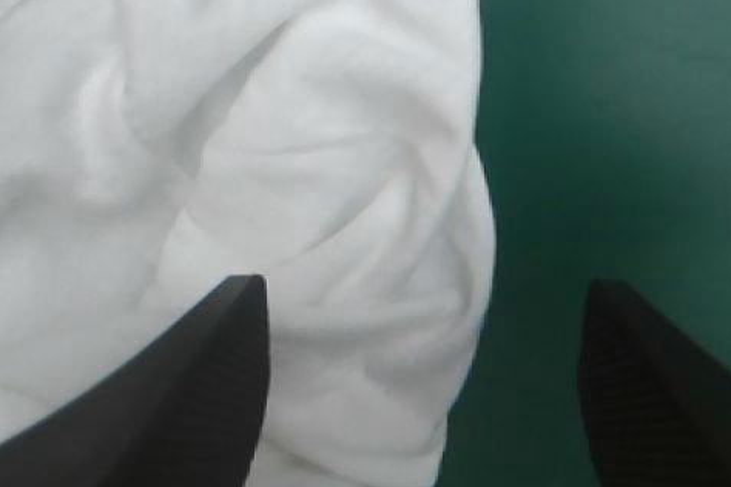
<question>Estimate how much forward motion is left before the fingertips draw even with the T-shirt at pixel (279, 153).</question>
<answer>around 1.8cm</answer>
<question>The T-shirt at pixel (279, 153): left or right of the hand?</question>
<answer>left</answer>
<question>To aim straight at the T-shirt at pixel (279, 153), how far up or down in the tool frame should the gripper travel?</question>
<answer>up by 2.4cm</answer>
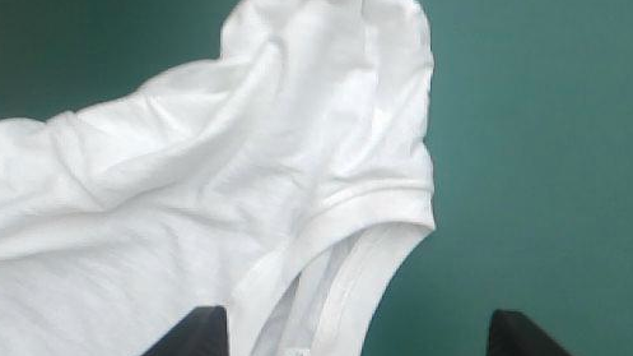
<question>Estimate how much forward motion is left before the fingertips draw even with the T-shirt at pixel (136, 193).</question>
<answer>around 22.5cm</answer>
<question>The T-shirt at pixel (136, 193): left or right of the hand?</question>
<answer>left</answer>
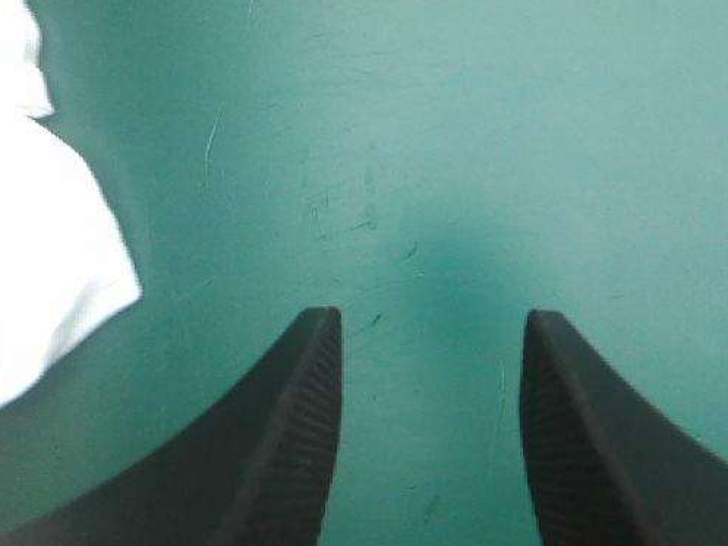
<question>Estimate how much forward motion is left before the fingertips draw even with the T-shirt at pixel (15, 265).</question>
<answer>around 16.1cm</answer>
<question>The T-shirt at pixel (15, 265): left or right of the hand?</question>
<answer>left</answer>
